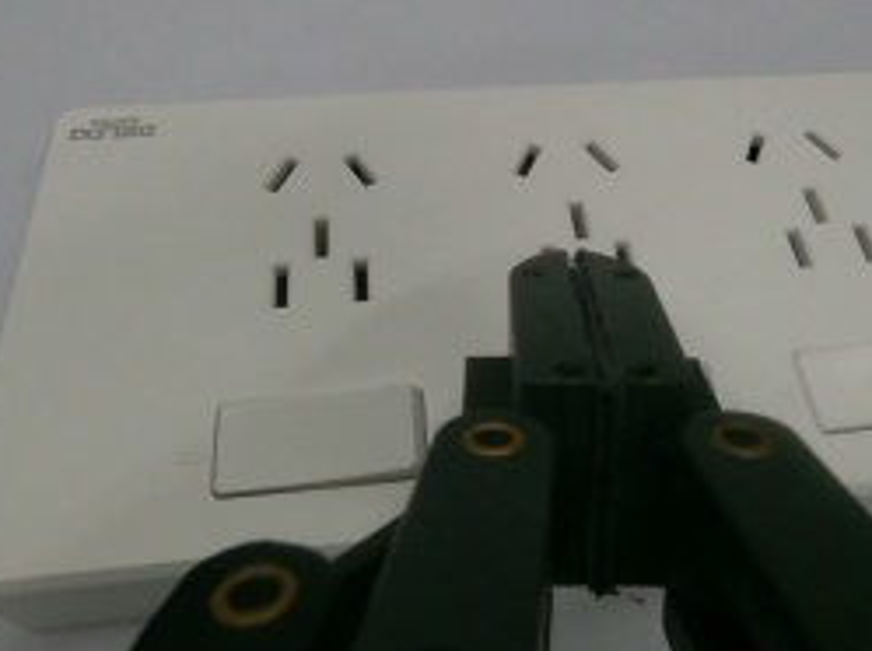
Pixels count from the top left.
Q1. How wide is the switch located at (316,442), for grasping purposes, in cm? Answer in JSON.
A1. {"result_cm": 1.3}

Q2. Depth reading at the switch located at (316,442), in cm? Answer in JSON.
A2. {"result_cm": 10.7}

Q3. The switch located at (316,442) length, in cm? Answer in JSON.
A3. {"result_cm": 2.9}

